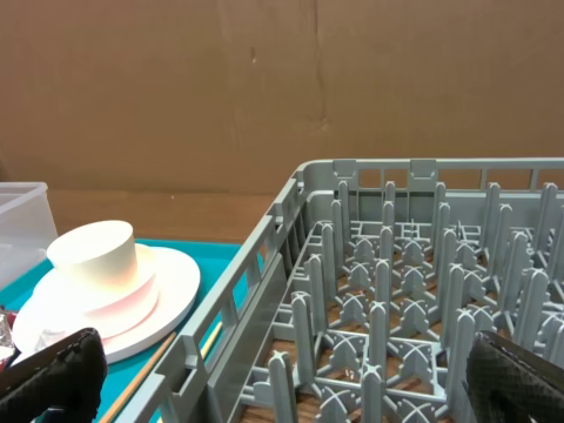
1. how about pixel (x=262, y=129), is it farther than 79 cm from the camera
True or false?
false
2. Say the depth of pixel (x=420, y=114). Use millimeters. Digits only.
534
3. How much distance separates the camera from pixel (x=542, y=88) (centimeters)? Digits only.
47.4
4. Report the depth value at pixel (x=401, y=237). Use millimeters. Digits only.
451
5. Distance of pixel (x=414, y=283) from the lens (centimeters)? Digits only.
36.9
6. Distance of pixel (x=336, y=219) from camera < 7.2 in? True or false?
false
